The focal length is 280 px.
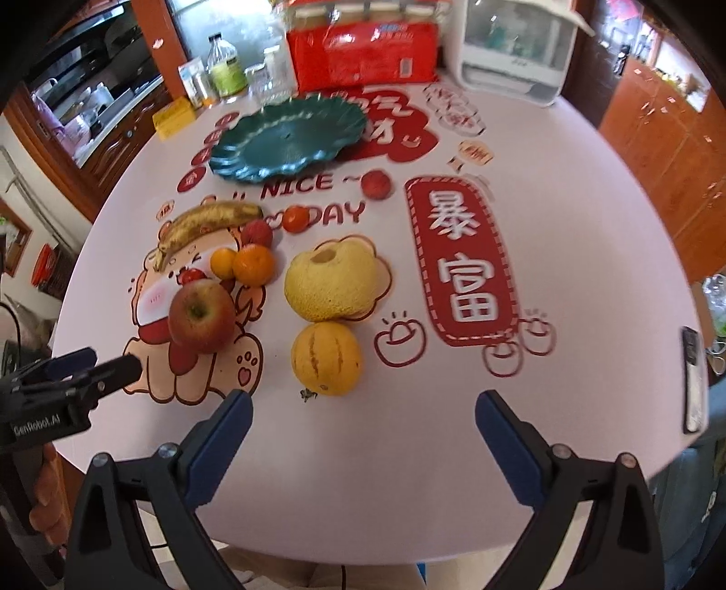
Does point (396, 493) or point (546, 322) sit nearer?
point (396, 493)

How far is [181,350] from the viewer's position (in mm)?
239

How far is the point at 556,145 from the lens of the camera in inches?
13.30

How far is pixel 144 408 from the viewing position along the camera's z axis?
217 mm

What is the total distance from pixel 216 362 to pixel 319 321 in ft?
0.382

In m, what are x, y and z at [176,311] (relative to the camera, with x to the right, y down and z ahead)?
(-0.157, -0.001, 0.194)

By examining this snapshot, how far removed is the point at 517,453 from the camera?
7.4cm

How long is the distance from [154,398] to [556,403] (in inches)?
15.61

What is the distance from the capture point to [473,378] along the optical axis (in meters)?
0.215

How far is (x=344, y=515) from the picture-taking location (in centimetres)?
17.9

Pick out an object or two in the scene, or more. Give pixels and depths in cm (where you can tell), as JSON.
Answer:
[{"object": "large red apple", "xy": [202, 315], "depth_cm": 19.8}, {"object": "phone", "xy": [694, 381]}, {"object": "small yellow melon", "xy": [326, 358], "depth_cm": 18.0}, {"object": "dark green scalloped plate", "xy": [290, 136], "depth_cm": 34.8}, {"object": "bigger pale melon", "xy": [333, 281], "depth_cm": 18.9}, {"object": "spotted banana", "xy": [209, 225], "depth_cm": 27.3}]

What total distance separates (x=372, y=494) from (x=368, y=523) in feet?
0.090

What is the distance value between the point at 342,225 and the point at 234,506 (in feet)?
0.969

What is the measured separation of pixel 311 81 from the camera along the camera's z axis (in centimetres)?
39.6

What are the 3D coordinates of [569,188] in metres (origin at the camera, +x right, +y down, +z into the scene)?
(0.304, -0.184, 0.296)

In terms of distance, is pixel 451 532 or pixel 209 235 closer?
pixel 451 532

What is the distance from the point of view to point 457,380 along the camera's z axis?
0.216 meters

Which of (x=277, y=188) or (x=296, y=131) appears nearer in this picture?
(x=277, y=188)
